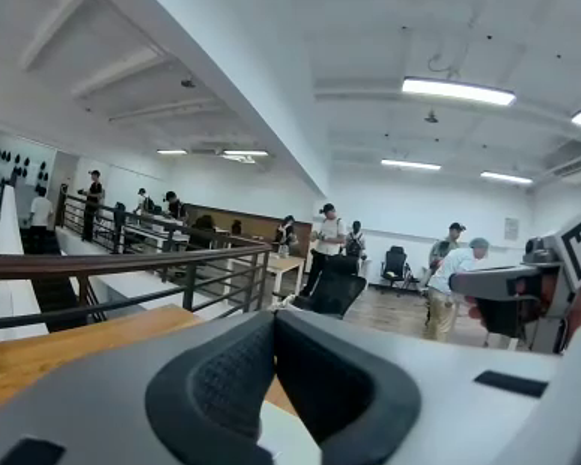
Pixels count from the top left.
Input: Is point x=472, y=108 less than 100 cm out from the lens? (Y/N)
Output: N
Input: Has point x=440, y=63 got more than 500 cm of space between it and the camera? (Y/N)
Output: N
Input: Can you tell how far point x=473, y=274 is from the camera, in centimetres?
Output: 22.9 cm from the camera.
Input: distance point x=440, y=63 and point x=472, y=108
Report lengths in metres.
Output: About 1.088 m.
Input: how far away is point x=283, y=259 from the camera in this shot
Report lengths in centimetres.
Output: Around 347.8 cm.
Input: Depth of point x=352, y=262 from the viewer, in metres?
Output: About 2.155 m from the camera.
